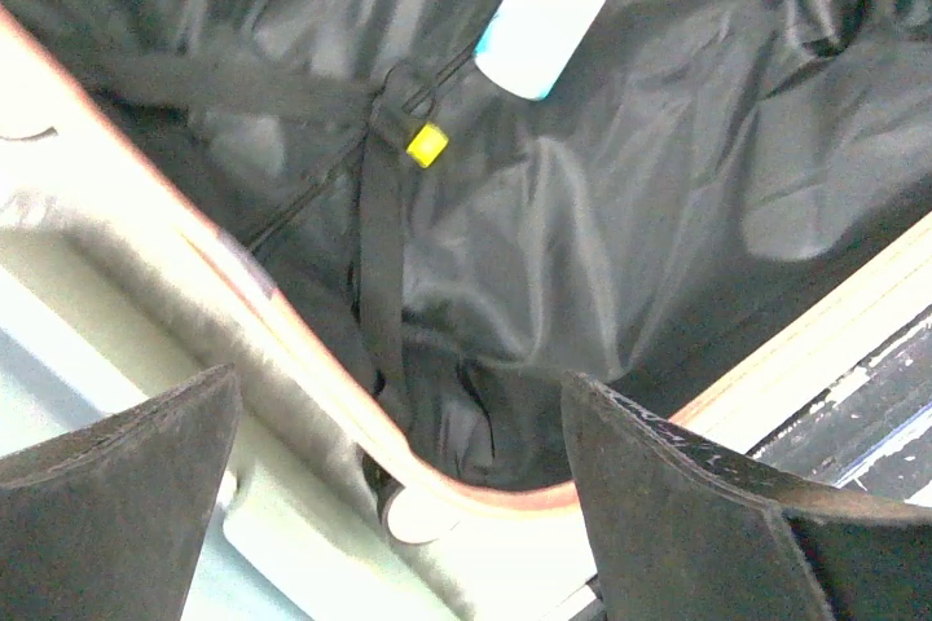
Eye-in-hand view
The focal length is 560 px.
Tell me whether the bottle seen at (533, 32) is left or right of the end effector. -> Right.
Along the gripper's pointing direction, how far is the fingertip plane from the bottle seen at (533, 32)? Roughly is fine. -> 20cm.
